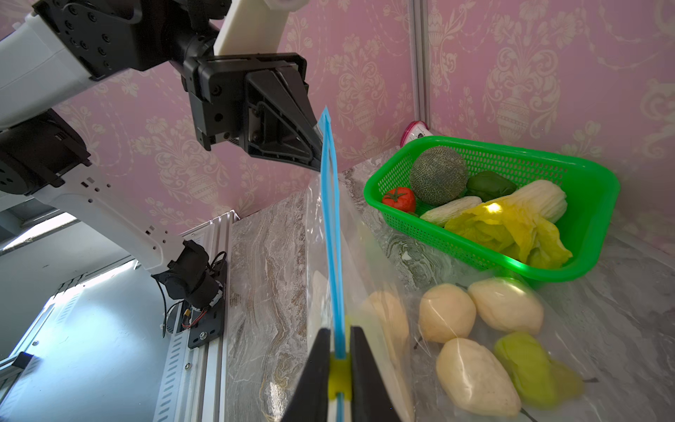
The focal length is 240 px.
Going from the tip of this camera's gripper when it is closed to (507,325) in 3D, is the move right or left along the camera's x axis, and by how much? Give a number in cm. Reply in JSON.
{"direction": "right", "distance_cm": 22.6}

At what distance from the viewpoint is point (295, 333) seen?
440mm

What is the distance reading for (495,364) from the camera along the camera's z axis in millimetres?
280

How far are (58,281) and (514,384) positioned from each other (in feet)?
4.10

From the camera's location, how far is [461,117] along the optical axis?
0.69m

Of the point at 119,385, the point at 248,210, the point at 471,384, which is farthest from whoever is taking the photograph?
the point at 248,210

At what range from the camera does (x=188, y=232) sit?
781 millimetres

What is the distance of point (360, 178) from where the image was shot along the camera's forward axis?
0.73m

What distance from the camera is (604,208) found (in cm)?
34.2

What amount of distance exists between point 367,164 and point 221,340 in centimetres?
58.5

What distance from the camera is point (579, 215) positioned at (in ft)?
1.30

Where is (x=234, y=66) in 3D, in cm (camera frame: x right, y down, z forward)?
(-7.1, -9.0, 16.3)

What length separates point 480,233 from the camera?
41.7cm

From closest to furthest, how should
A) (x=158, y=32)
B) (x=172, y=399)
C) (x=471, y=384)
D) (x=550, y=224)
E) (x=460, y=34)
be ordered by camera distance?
(x=158, y=32), (x=471, y=384), (x=550, y=224), (x=172, y=399), (x=460, y=34)

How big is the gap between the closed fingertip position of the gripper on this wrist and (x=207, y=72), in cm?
16.7

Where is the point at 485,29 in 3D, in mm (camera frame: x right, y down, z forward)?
(323, -362, 517)

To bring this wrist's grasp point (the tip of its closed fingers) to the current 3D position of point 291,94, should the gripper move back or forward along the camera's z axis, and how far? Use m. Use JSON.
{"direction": "forward", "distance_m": 0.084}

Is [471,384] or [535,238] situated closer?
[471,384]

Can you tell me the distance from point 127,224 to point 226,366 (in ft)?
0.94

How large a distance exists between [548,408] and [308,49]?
2.529ft

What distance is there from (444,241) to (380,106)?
20.47 inches

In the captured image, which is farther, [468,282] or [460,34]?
[460,34]

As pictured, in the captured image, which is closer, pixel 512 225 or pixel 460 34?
pixel 512 225

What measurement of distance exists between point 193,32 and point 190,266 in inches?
15.53

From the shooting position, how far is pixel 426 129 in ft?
2.19

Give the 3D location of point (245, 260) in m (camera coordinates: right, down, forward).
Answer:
(-0.239, 0.129, 0.614)

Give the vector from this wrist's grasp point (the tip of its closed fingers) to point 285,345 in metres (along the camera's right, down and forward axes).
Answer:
(-0.097, 0.184, 0.337)
